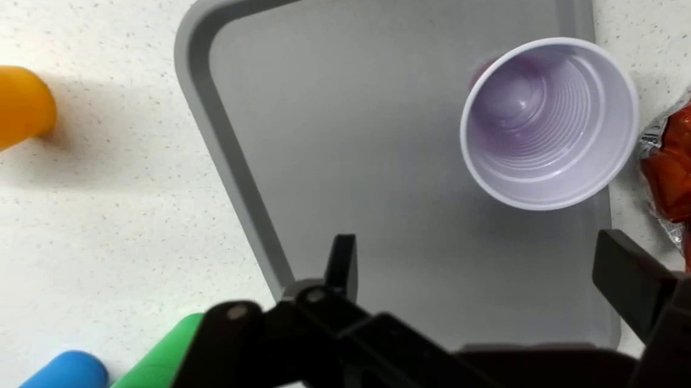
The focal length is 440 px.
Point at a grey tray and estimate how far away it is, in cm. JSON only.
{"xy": [328, 69], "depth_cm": 34.5}
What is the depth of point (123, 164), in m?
0.39
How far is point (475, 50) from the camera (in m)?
0.33
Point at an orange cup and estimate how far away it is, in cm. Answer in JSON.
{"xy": [28, 107], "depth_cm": 34.3}
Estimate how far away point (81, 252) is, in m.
0.43
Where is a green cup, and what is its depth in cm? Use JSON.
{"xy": [147, 378], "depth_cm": 35.1}
